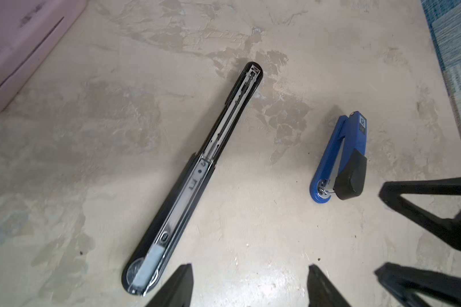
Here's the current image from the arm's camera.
Input: If the robot must leave behind whichever item appears nearer the top of the photo, which of the strip at (150, 266) or the opened stapler at (193, 183) does it take?
Output: the strip
Input: Which of the gripper's sides, right or left, faces away from the opened stapler at (193, 183) from the wrist camera's view?
Output: right
Input: To keep clear of the strip at (150, 266), should the operator jog the gripper to the right or left, as seen in the camera image?
Output: right
